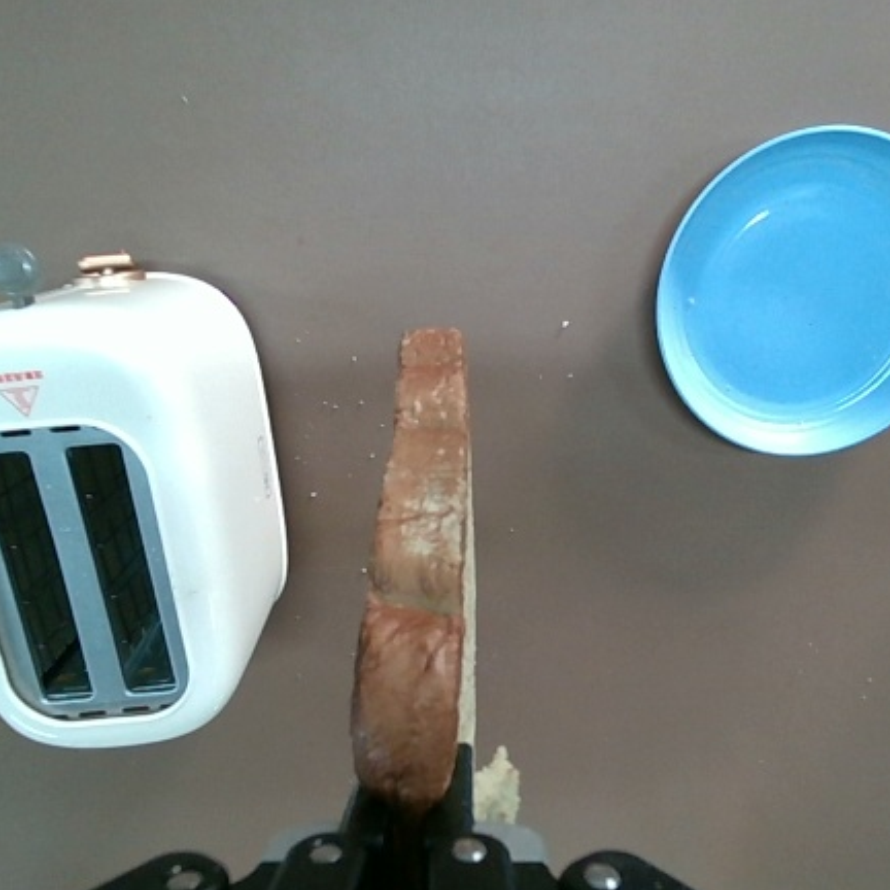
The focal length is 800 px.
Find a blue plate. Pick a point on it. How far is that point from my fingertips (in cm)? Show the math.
Where the fingertips would meet: at (416, 788), depth ≈ 16.4 cm
Blue plate: at (818, 272), depth ≈ 49.9 cm
Forward = object depth − fingertip depth = 49.9 − 16.4 = 33.5 cm
Right of the fingertips ≈ 23.2 cm
Down from the fingertips ≈ -19.6 cm
Distance = √(forward² + right² + down²) = √(33.5² + 23.2² + (-19.6)²) = 45.2 cm
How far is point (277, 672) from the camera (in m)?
0.579
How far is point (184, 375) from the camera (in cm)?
36.2
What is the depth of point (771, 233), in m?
0.489
